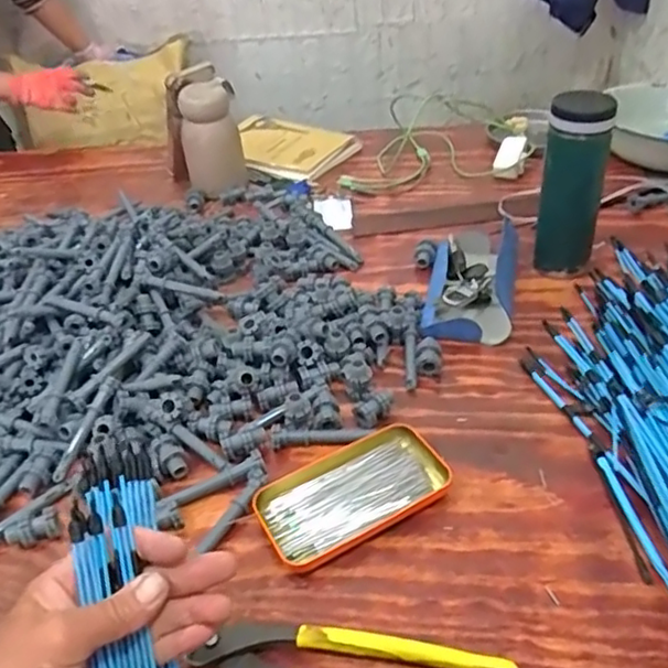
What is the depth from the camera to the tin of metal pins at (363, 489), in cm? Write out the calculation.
Edge pixels: (267, 539), (433, 448)
Actual size across the view ~ 14.5 cm
Apparent size = sqrt((433 - 267)**2 + (539 - 448)**2) = 189 px
Focal length ~ 670 px
Depth = focal length * actual size / apparent size = 670 * 14.5 / 189 = 51.4 cm
